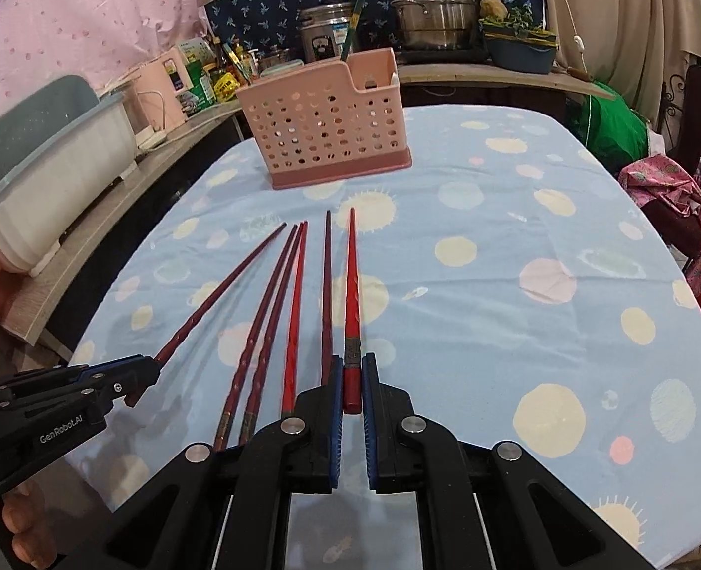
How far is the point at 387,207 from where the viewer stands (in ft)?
0.99

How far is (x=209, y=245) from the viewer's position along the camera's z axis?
1.102ft

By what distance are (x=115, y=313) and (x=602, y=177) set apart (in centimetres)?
63.2

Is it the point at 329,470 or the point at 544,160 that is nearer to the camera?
the point at 329,470

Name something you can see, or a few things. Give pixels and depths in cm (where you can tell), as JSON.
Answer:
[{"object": "bright red chopstick", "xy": [351, 283]}, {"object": "holder", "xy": [325, 124], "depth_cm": 32.1}]

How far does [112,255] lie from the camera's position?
60.4 cm

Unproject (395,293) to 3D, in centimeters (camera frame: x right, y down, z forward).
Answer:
(3.3, 0.7, 22.8)

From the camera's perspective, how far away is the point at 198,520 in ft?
0.14

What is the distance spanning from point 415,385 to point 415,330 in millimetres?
40

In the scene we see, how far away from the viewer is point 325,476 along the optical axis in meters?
0.06

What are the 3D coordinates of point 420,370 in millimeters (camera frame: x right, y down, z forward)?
(44, 53, 183)

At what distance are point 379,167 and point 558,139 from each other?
299 mm

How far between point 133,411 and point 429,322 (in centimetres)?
25.6

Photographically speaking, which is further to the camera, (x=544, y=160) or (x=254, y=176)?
(x=254, y=176)

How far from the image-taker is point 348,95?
0.947 feet

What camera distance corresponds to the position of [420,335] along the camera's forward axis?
200 mm

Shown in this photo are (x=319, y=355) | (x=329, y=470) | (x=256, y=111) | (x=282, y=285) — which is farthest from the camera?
(x=256, y=111)

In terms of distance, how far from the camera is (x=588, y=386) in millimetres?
142
